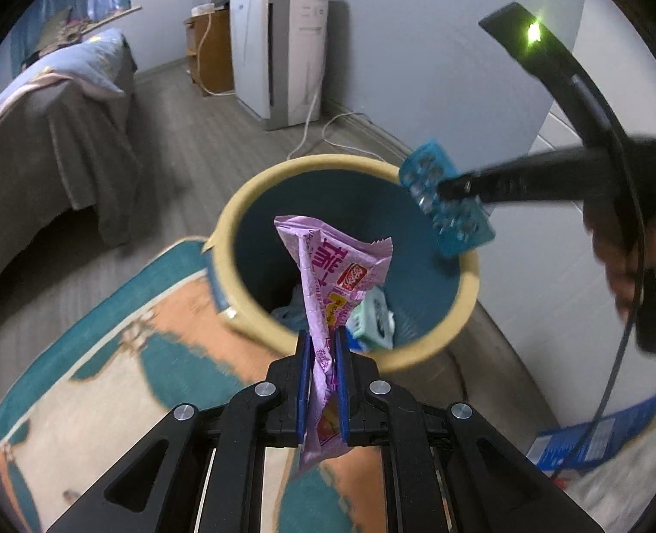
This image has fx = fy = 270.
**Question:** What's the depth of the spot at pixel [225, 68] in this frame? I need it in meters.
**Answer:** 1.019 m

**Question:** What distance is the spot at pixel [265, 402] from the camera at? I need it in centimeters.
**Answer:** 6.9 cm

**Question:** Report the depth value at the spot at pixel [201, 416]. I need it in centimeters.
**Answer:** 6.3 cm

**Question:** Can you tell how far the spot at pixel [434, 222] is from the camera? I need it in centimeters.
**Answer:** 22.2 cm

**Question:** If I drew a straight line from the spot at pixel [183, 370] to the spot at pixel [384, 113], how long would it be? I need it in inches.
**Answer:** 32.7 in

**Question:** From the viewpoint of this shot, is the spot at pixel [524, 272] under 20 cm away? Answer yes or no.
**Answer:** no

